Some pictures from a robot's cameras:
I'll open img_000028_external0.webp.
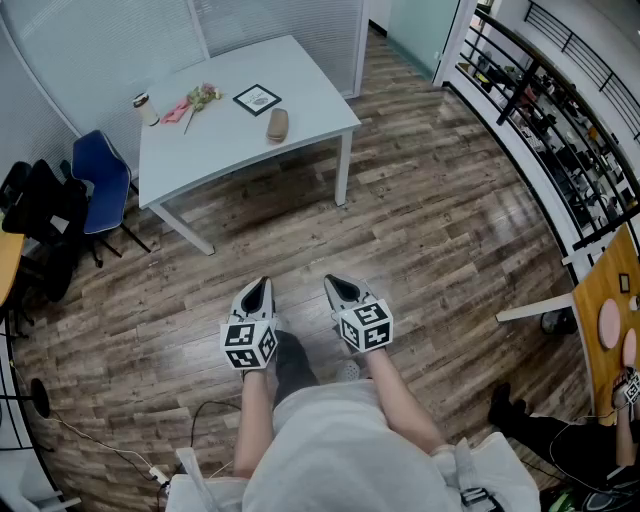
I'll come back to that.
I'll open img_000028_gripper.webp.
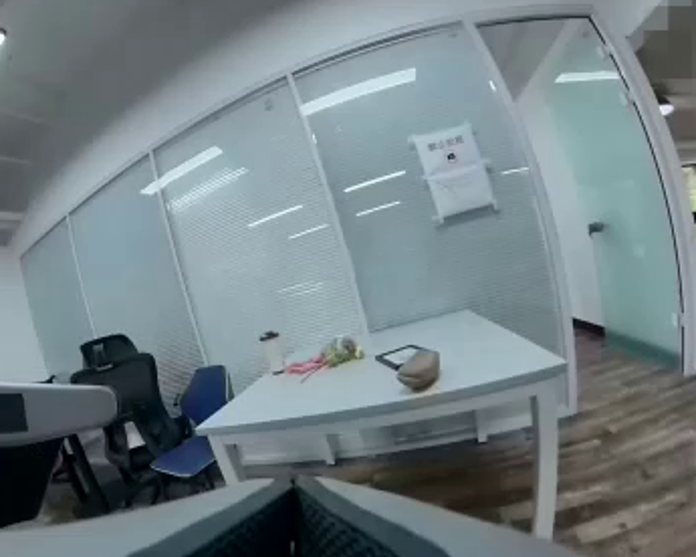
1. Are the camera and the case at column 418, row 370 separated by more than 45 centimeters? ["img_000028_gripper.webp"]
yes
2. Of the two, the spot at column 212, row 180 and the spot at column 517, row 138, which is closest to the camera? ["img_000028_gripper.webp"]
spot at column 517, row 138
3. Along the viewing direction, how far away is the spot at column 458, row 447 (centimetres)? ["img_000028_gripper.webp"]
153
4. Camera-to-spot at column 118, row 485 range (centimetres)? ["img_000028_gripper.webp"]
163
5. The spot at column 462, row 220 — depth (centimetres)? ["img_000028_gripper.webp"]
163
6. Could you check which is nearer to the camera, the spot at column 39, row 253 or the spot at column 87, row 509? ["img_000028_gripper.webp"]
spot at column 87, row 509
